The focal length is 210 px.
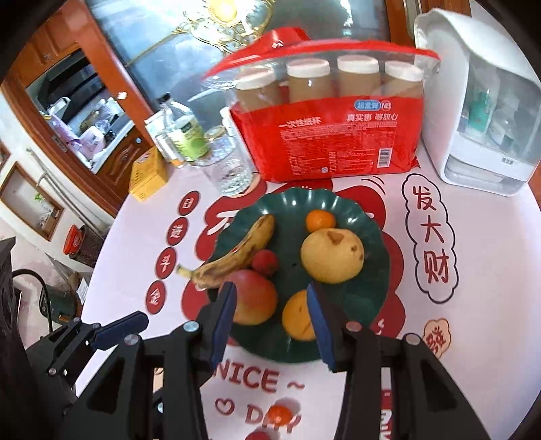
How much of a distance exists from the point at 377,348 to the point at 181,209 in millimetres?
421

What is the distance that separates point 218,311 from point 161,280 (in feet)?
0.98

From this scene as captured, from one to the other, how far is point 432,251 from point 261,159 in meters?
0.29

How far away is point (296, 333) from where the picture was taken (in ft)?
0.63

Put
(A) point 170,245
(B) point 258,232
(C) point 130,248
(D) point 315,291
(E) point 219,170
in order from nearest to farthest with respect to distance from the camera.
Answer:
1. (D) point 315,291
2. (B) point 258,232
3. (E) point 219,170
4. (A) point 170,245
5. (C) point 130,248

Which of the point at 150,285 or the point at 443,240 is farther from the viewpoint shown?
the point at 150,285

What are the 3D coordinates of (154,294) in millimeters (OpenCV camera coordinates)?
(-210, 110, 316)

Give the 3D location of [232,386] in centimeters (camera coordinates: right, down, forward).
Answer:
(-5.1, 20.1, 21.3)

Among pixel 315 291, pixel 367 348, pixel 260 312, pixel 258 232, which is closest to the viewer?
pixel 367 348

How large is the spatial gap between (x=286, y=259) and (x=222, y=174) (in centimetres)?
17.9

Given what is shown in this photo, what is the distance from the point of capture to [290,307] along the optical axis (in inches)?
7.96

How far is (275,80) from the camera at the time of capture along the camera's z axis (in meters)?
0.20

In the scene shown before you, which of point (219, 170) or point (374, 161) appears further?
point (219, 170)

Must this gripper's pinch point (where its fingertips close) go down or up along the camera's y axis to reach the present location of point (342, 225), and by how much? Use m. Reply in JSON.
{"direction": "up", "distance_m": 0.046}

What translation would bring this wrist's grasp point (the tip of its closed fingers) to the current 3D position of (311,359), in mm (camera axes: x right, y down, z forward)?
(42, 101, 61)

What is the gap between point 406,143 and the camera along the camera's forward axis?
241mm

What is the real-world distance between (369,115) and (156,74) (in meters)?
0.50

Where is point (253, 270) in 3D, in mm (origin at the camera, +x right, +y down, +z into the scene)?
(-22, 48, 260)

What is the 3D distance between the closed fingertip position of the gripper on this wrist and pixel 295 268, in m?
0.14

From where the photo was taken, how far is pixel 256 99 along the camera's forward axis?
0.22m

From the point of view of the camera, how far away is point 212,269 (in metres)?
0.25

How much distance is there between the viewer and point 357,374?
0.167ft

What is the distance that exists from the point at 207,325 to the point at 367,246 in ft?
0.73

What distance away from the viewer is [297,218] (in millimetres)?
298

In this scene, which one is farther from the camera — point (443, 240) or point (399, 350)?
point (443, 240)

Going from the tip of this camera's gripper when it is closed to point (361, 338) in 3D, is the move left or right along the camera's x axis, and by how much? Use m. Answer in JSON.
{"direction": "right", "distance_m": 0.034}

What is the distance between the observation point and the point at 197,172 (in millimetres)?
453
